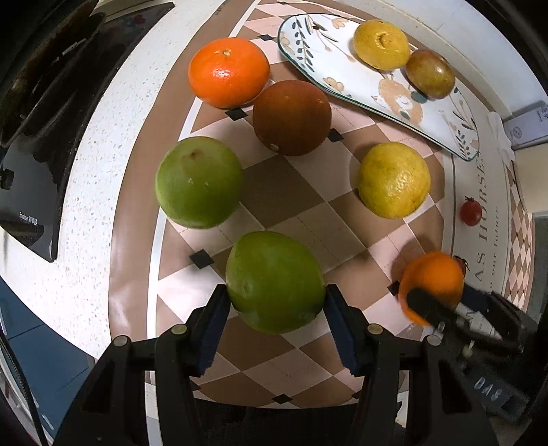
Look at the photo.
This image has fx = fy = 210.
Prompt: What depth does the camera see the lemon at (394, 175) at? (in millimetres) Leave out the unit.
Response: 114

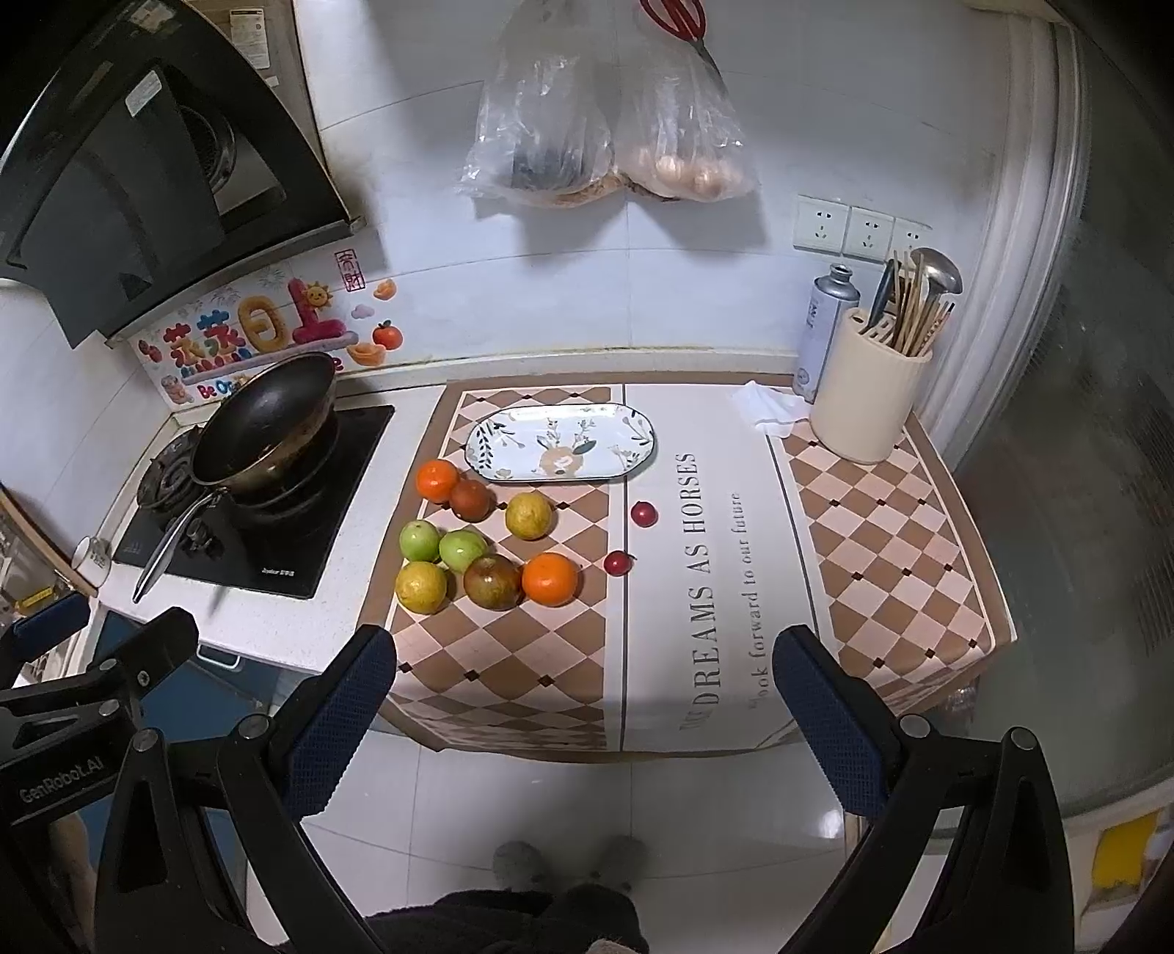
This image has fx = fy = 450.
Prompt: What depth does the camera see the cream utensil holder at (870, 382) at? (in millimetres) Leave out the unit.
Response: 512

